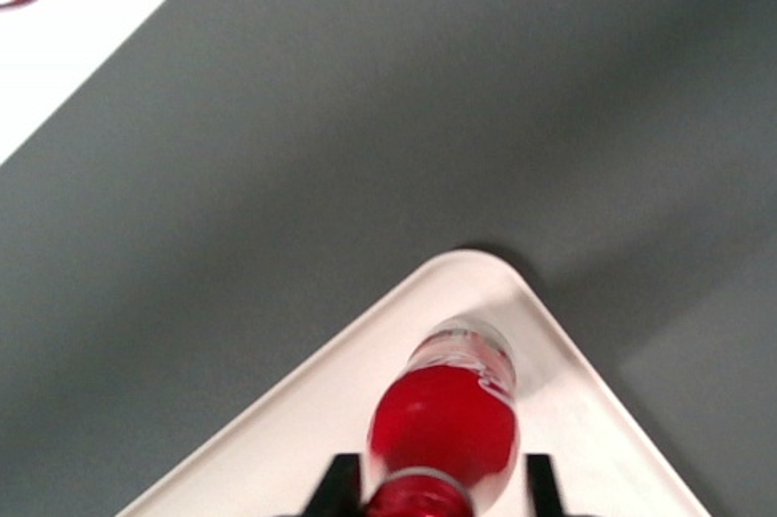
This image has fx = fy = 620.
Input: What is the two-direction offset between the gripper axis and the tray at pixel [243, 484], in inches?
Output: Left: 4.4 inches; down: 3.0 inches.
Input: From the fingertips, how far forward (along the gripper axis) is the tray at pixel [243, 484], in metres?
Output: 0.155 metres.
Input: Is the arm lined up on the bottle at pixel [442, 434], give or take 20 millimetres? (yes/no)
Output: Yes.
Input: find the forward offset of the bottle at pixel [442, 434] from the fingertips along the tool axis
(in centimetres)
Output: 1.1 centimetres.
